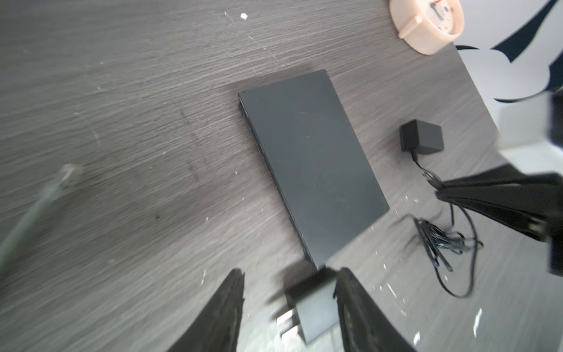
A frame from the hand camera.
displacement to the boxy power adapter at (311, 307), fingertip origin, gripper axes
[cm] Tell me briefly.
2.0cm to the right, 7.8cm down and 3.4cm forward.
